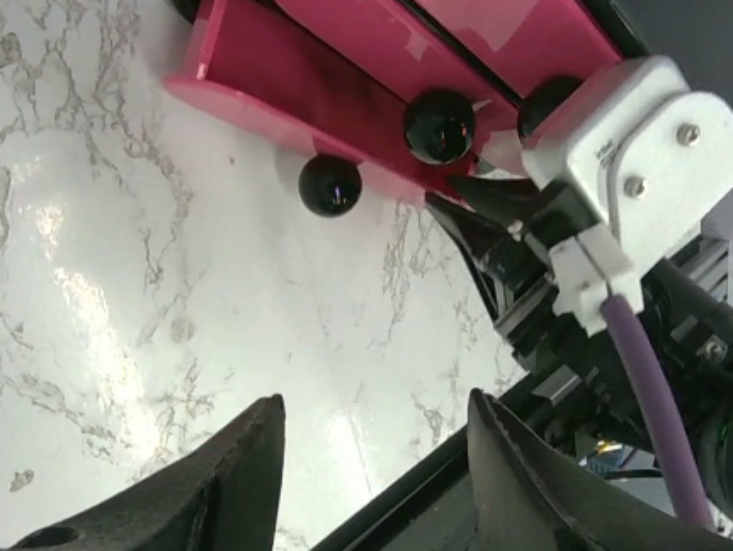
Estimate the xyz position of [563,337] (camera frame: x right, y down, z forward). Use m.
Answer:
(0.069, 0.022, 0.232)

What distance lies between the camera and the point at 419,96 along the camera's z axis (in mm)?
279

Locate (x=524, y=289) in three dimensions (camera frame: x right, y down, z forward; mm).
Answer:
(54, 5, 227)

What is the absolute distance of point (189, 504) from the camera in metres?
0.084

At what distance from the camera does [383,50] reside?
0.860 ft

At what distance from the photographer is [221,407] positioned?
13.42 inches

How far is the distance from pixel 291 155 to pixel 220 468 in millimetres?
267

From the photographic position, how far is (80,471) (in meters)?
0.295

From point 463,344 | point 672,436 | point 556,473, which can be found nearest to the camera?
point 556,473

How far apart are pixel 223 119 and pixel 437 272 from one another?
0.598 ft

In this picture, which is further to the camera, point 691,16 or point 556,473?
point 691,16

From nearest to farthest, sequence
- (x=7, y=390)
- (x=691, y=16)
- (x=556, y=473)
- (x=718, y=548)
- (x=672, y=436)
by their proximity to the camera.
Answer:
(x=718, y=548)
(x=556, y=473)
(x=672, y=436)
(x=691, y=16)
(x=7, y=390)

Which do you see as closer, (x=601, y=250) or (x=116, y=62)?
(x=601, y=250)

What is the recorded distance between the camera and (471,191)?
307 millimetres

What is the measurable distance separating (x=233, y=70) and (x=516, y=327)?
5.94 inches

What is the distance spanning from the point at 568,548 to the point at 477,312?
0.411 metres

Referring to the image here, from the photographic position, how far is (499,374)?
0.508 metres

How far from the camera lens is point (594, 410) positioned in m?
0.593

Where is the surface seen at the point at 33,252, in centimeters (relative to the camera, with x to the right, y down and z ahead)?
(-13.4, -0.9, 27.0)

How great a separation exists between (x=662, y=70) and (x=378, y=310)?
0.838 feet

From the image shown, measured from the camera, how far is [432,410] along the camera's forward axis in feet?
1.509

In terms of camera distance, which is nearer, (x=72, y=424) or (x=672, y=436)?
(x=672, y=436)

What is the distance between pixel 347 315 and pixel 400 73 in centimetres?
15.8
